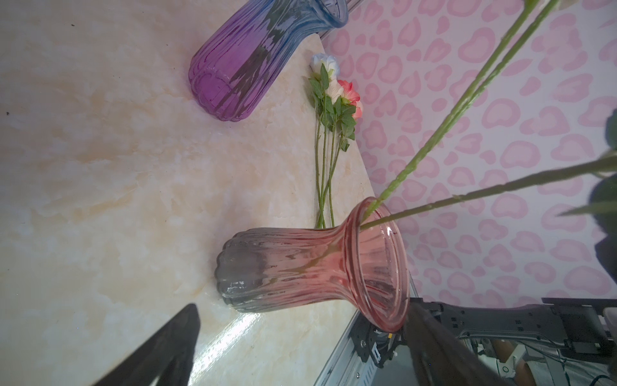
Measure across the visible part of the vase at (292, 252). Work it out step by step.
True size ≈ 21.9 cm
Edges: (225, 243), (406, 268)
Size in the image = √((406 - 225)² + (268 - 243)²) = 183 px
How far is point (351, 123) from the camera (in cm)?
63.8
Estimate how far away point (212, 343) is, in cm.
26.7
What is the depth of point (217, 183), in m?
0.32
